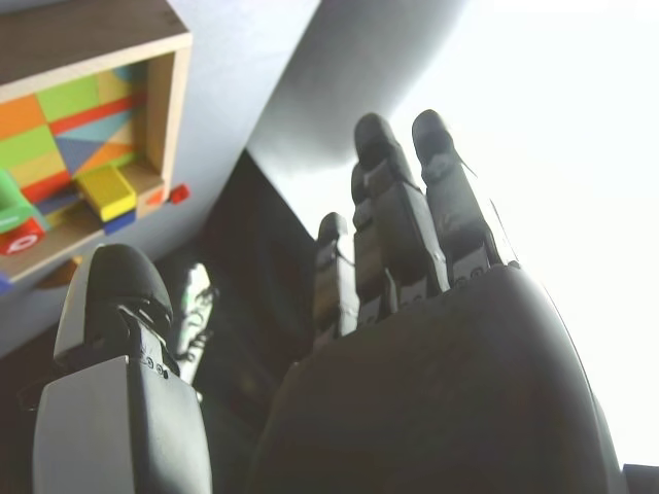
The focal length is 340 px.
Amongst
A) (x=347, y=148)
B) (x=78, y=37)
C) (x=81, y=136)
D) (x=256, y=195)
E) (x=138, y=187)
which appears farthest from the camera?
(x=256, y=195)

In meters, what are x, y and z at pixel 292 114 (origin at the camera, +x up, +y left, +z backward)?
(0.218, 0.087, -0.499)

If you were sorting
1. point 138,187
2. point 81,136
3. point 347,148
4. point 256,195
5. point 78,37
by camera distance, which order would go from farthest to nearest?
point 256,195 > point 347,148 > point 138,187 > point 81,136 > point 78,37

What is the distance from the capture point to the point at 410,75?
398 millimetres

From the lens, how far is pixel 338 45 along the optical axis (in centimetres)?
41.4

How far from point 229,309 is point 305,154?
1.410 feet

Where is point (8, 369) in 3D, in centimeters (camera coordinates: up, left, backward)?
(-19.6, 62.8, -60.1)

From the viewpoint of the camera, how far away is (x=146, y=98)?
22.3 cm

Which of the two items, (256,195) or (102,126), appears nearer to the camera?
(102,126)

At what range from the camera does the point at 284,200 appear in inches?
24.47

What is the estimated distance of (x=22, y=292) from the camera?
14.67 inches

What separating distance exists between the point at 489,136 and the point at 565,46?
0.11m

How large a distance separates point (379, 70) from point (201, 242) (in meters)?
0.56

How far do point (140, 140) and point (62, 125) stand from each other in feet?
0.24

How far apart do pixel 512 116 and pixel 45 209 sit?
0.44 m

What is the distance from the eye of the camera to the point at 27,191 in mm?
222

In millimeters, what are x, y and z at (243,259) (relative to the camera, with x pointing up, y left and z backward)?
(7, 246, -766)

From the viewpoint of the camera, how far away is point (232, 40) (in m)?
0.24

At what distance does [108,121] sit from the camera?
0.22 m

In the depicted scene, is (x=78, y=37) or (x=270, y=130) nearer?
(x=78, y=37)

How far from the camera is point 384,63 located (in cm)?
40.4

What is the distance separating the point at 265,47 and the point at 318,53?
177 millimetres

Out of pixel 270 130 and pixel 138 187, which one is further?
pixel 270 130
